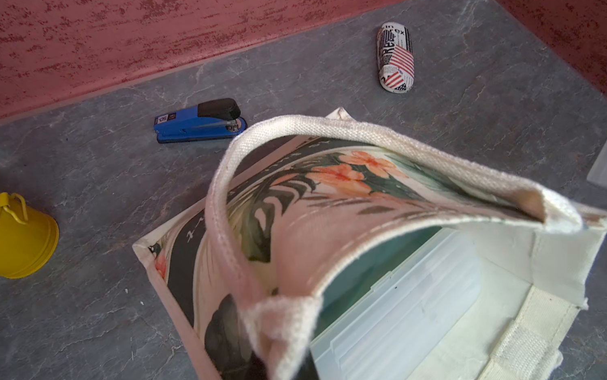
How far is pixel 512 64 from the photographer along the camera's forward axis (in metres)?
0.58

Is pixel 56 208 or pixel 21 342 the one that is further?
pixel 56 208

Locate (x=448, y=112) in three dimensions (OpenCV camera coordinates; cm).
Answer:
(25.9, -13.1, 51.7)

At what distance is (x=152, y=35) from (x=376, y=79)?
43.5 cm

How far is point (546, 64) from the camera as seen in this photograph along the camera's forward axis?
0.58m

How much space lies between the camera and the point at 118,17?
0.43m

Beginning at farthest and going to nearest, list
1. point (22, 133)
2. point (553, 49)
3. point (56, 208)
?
point (553, 49)
point (22, 133)
point (56, 208)

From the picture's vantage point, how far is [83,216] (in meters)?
0.40

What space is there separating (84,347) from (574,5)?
103.3cm

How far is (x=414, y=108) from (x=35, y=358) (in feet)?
2.19

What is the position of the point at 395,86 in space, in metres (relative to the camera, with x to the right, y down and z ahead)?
(0.164, -0.174, 0.507)

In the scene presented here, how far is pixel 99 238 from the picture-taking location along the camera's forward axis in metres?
0.39

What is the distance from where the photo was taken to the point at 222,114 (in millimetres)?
429

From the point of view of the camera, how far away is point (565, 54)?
0.65m

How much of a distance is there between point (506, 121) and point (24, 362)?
80.2 centimetres

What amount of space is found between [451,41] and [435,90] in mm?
141

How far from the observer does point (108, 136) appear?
45.7 centimetres

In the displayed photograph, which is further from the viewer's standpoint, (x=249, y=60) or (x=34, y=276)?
(x=249, y=60)

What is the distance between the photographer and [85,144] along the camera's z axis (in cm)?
44.8

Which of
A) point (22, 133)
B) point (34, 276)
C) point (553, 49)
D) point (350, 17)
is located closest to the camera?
point (34, 276)

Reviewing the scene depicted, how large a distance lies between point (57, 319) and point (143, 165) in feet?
0.76

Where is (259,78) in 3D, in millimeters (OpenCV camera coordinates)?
(-89, -206, 530)

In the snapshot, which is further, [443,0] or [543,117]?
[443,0]
